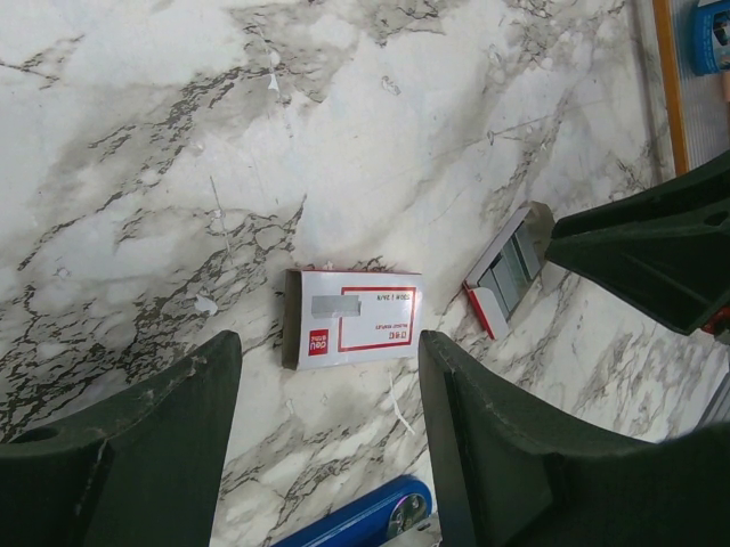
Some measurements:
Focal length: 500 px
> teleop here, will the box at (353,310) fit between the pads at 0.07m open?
Yes
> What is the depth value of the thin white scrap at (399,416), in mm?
Roughly 245mm from the viewpoint.
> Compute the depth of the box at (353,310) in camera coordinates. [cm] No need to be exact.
It's 21cm away.
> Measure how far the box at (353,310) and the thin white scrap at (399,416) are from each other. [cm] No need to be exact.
The distance is about 7cm.
